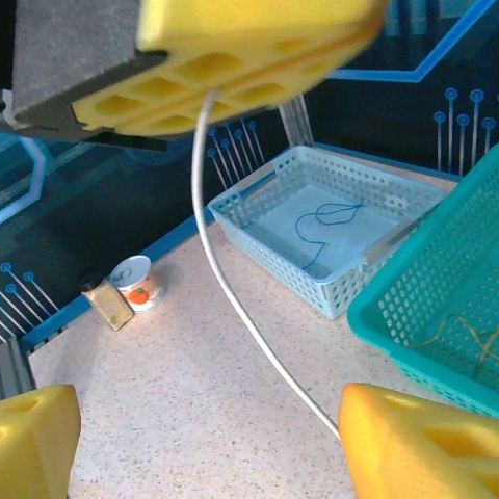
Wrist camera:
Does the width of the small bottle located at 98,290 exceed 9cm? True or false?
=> False
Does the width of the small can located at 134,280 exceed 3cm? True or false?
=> True
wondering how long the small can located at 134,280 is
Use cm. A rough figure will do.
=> 9
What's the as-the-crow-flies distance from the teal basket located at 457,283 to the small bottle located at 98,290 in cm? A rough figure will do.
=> 48
